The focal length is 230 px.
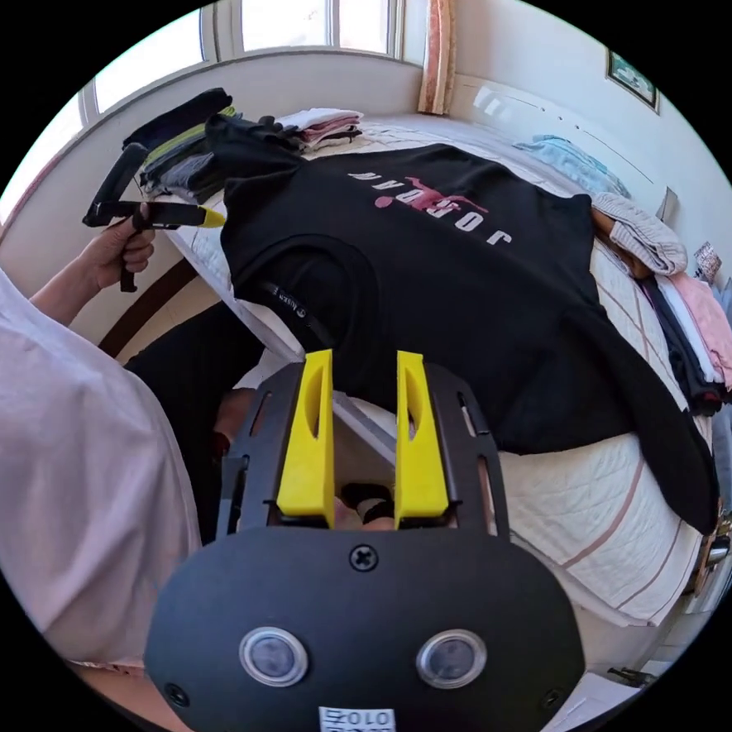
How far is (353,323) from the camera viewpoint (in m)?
0.214

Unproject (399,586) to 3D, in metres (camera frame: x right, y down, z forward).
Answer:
(0.007, 0.048, 0.036)

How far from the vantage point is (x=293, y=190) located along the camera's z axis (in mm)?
315

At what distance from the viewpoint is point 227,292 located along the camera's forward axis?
338mm

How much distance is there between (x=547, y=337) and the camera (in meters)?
0.182

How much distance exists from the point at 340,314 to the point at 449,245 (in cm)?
15.5

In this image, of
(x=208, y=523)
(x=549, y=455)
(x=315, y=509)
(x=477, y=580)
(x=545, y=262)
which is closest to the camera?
(x=477, y=580)

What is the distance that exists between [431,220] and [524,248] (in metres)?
0.136

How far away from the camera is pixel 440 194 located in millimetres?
308

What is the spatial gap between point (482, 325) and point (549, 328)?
0.075 meters

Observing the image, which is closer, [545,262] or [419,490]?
[419,490]

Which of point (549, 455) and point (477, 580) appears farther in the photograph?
point (549, 455)

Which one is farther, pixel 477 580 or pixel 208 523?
pixel 208 523

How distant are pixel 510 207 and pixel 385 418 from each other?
43.8cm

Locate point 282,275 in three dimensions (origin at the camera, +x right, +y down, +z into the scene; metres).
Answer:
(-0.098, -0.107, 0.253)

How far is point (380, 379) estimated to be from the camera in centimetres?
20.5

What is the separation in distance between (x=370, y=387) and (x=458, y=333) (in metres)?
0.093

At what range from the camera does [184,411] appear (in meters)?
0.282

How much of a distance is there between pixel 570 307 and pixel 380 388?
23.2 cm

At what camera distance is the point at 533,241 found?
26.6 cm

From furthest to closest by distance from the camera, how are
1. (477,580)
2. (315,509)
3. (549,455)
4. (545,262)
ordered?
(545,262)
(549,455)
(315,509)
(477,580)

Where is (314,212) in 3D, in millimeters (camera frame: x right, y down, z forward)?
(-71, -213, 278)

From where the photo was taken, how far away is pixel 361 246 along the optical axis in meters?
0.239
